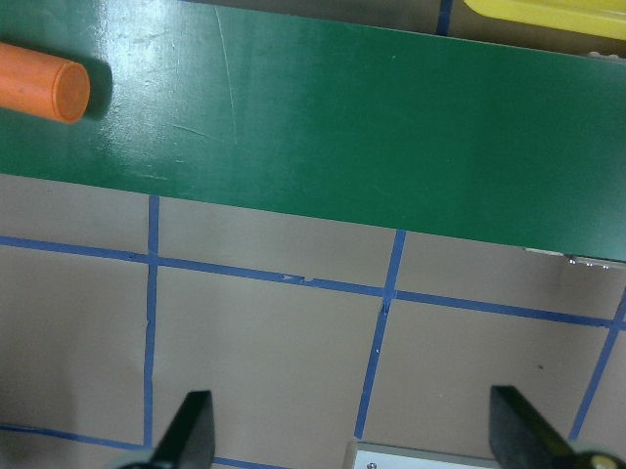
Which side of the photo is the orange cylinder located at (42, 85) on, right or left?
A: right
B: left
B
Would the yellow tray located at (590, 17) sit on the left once the photo is rotated through 180 degrees?
A: yes
B: no
A
